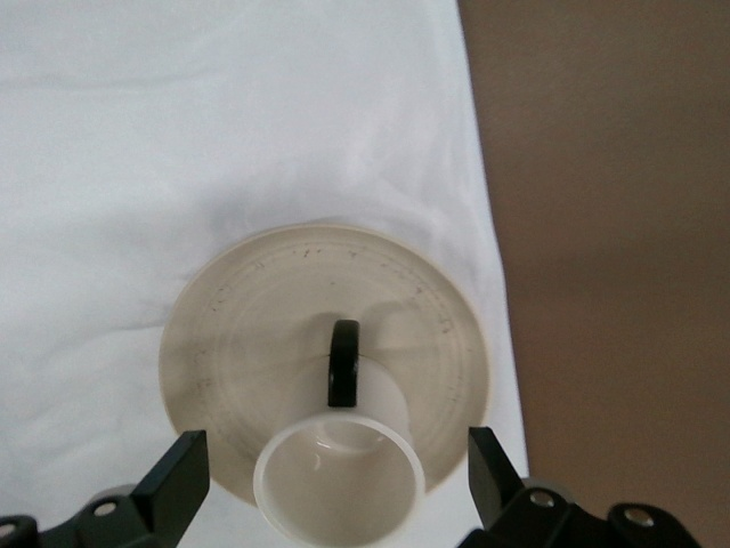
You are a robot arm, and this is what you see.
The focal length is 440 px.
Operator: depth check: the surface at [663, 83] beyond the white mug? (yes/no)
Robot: No.
